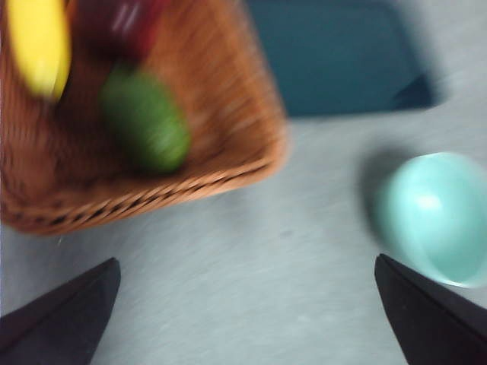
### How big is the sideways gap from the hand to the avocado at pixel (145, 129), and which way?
2.7 in to the left.

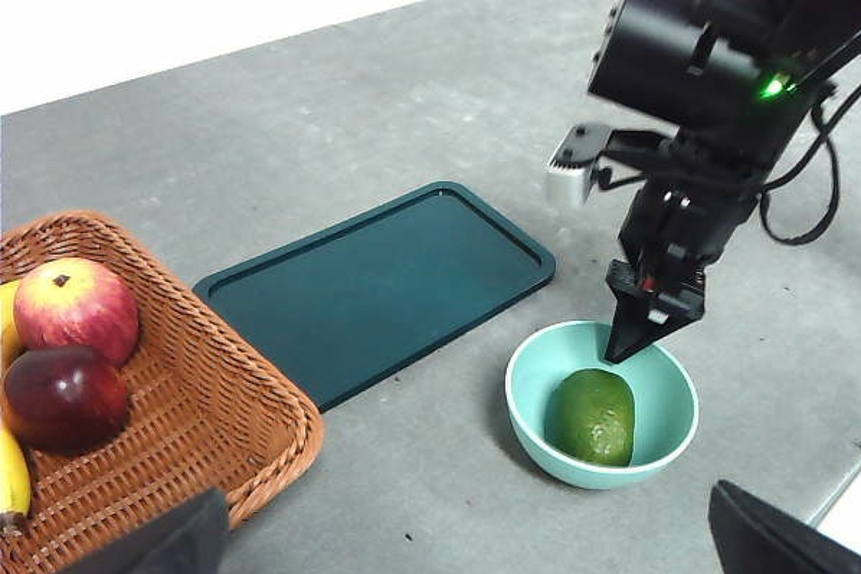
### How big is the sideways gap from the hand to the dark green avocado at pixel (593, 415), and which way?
3.0 in to the right.

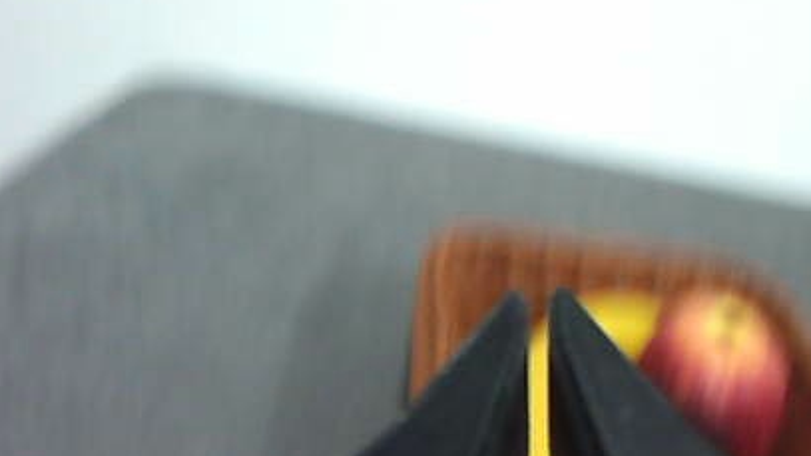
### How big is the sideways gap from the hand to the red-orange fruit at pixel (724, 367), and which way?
3.2 in to the right.

